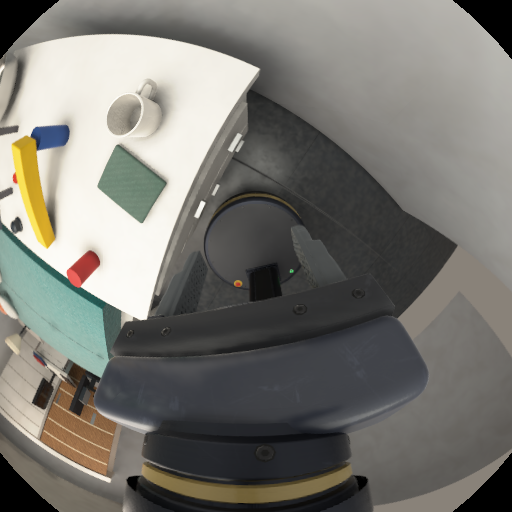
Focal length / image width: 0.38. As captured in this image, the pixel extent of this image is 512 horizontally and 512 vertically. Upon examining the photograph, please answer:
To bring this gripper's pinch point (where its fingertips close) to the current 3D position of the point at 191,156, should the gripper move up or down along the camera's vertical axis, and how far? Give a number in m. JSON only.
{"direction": "up", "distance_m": 0.191}

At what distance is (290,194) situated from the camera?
1148mm

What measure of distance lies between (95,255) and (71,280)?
0.11 metres

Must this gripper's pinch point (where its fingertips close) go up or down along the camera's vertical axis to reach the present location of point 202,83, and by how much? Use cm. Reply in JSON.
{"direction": "up", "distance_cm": 32.4}

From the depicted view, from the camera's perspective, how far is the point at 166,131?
0.30 m

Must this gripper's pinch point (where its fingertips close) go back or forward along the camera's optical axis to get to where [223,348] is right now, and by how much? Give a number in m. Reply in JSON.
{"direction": "back", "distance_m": 0.101}

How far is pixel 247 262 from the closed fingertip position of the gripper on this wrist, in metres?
0.93

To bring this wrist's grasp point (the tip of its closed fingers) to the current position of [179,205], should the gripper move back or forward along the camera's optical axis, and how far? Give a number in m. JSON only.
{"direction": "forward", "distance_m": 0.230}

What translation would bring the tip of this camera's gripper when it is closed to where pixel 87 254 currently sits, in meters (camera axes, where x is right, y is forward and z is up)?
(-0.472, 0.251, -0.001)

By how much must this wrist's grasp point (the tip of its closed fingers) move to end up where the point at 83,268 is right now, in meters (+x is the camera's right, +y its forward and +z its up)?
(-0.453, 0.218, -0.039)

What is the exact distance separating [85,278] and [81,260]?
0.168 feet

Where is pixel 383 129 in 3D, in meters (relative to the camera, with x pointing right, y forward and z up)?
(0.434, 0.462, 0.431)

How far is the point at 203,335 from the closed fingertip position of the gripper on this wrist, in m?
0.10

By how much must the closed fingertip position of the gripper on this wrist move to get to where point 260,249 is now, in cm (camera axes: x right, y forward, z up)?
(3.1, 88.9, 3.0)

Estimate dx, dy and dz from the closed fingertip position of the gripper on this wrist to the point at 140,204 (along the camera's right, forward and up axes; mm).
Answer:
(-246, 209, 108)

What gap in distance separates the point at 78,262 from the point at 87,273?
0.04 meters

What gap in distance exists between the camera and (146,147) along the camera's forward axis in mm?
315

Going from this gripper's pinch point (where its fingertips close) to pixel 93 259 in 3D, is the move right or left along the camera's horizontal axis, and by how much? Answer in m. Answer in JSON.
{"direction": "left", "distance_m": 0.454}

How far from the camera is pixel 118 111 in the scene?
224 millimetres

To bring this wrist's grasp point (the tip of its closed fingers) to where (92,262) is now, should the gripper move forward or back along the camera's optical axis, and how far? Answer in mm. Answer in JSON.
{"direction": "forward", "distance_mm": 255}
